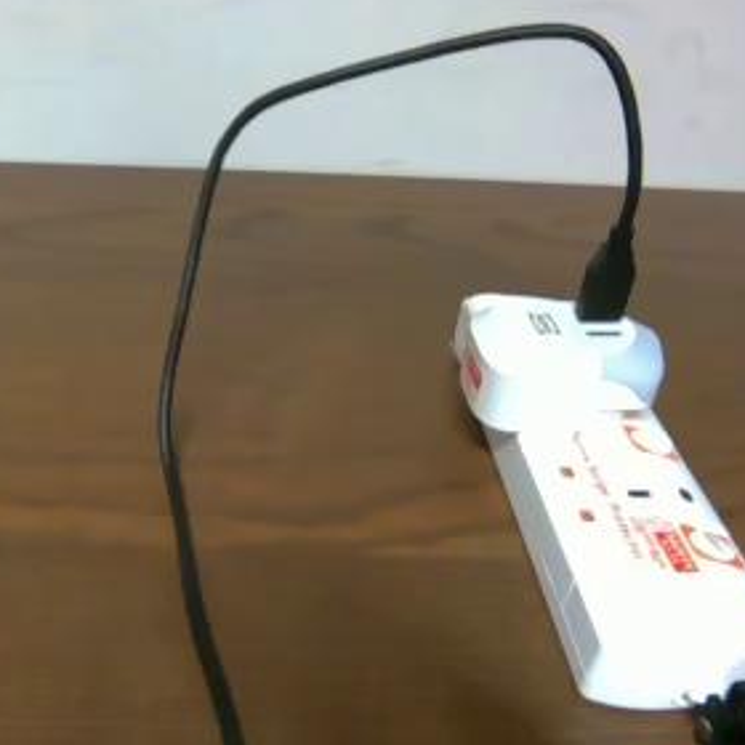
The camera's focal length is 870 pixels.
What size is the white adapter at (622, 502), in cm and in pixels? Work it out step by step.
True size ≈ 15.0 cm
Opposite edges: (544, 300), (699, 697)
Size in pixels = sqrt((699 - 544)^2 + (697 - 300)^2) = 426 px
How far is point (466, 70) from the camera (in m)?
0.543
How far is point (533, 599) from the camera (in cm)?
29.1
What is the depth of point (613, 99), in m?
0.556
